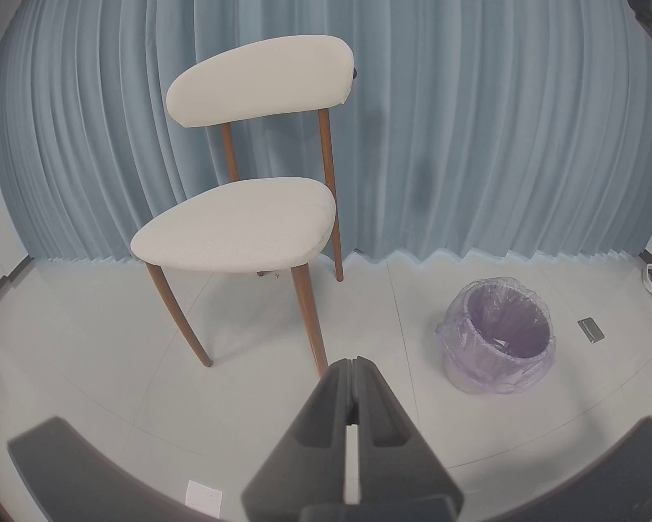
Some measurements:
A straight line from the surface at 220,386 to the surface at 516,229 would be 1260 mm long.
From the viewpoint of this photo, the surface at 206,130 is 583 mm away.
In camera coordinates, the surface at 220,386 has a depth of 543 mm.
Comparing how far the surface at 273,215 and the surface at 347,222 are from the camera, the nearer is the surface at 273,215.
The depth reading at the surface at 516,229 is 729 mm.
